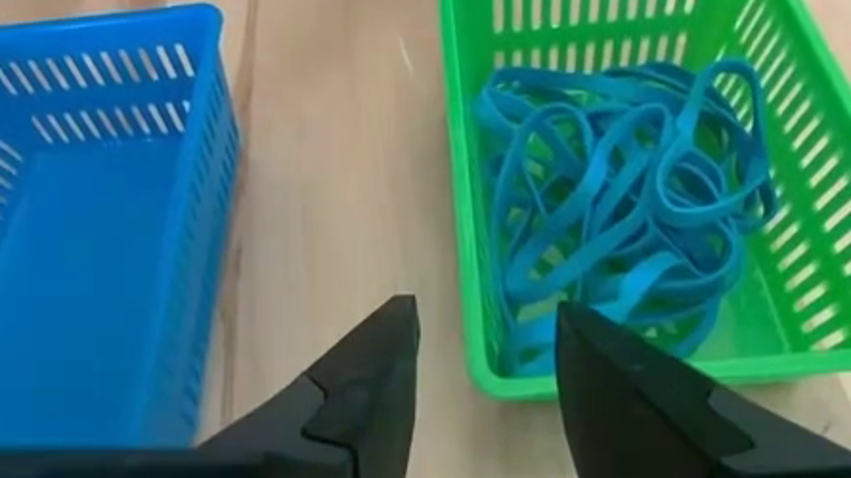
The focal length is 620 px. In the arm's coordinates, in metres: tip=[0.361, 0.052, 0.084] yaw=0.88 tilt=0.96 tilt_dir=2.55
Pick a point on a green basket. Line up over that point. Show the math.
Green basket: pixel (848, 301)
Spot straight below the gripper: (500, 379)
Offset right in the image ≈ 0.095 m
Offset up in the image ≈ 0.028 m
Image right, in the arm's axes = (cos(yaw), sin(yaw)) = (cos(0.88), sin(0.88)) = (0.637, 0.771)
Image up, in the arm's axes = (-sin(yaw), cos(yaw)) = (-0.771, 0.637)
Move = offset right × image right + offset up × image up = 0.095 × (0.637, 0.771) + 0.028 × (-0.771, 0.637) = (0.039, 0.091) m
New position = tip + move = (0.361, 0.052) + (0.039, 0.091) = (0.400, 0.143) m
Length of the move = √(0.039² + 0.091²) = 0.099 m
Already lined up (within 0.02 m)? 0.099 ≥ 0.02, so no
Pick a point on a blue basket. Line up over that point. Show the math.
Blue basket: pixel (23, 211)
Spot straight below the gripper: (500, 379)
Offset right in the image ≈ -0.185 m
Offset up in the image ≈ 0.089 m
Image right, in the arm's axes = (cos(yaw), sin(yaw)) = (cos(0.88), sin(0.88)) = (0.637, 0.771)
Image up, in the arm's axes = (-sin(yaw), cos(yaw)) = (-0.771, 0.637)
Move = offset right × image right + offset up × image up = -0.185 × (0.637, 0.771) + 0.089 × (-0.771, 0.637) = (-0.186, -0.086) m
New position = tip + move = (0.361, 0.052) + (-0.186, -0.086) = (0.175, -0.034) m
Length of the move = √((-0.186)² + (-0.086)²) = 0.205 m
Already lined up (within 0.02 m)? 0.205 ≥ 0.02, so no
